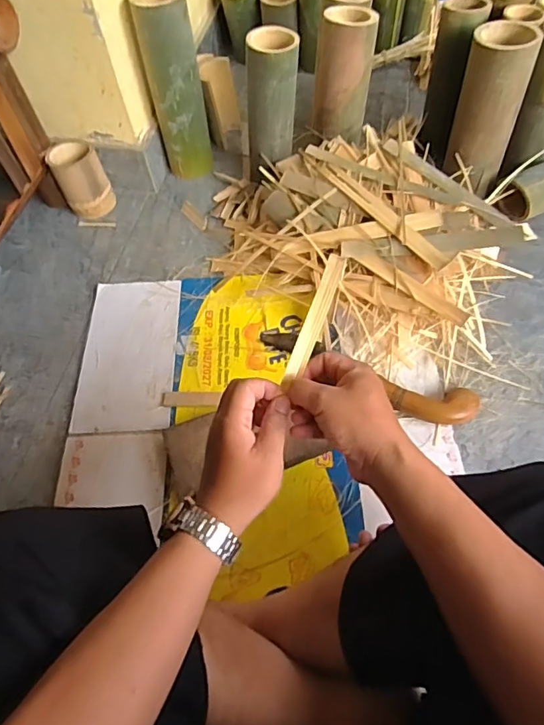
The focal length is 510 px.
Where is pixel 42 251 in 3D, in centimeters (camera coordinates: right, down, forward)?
(-43.2, -21.3, 94.5)

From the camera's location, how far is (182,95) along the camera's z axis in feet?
2.872

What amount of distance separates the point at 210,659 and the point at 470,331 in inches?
22.33

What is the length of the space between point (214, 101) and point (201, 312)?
49.0cm

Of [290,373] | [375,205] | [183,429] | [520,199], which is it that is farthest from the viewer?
[520,199]

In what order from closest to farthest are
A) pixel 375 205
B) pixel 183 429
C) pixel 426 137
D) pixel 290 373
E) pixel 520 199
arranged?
pixel 290 373 < pixel 183 429 < pixel 375 205 < pixel 520 199 < pixel 426 137

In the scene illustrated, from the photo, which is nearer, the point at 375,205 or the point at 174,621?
the point at 174,621

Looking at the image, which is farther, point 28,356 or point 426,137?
point 426,137

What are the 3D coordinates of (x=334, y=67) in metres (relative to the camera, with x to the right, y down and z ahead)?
(0.110, -0.519, 0.843)

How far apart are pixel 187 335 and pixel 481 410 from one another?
1.507ft

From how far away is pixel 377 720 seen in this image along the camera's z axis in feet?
1.548

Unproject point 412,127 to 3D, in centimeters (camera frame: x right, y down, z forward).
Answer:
(30.2, -51.1, 104.7)

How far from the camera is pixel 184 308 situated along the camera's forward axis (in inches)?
33.54

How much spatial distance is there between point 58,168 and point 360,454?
78.3 cm

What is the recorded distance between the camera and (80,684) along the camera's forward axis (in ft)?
1.169

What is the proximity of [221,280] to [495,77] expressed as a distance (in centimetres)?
55.1

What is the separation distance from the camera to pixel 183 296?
0.862 m

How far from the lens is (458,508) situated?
377 mm

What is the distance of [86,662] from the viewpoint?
365 millimetres

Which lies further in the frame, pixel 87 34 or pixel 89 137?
pixel 89 137

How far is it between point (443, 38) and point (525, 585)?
888 mm

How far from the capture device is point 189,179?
3.362 feet

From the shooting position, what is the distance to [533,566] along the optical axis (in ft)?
1.154
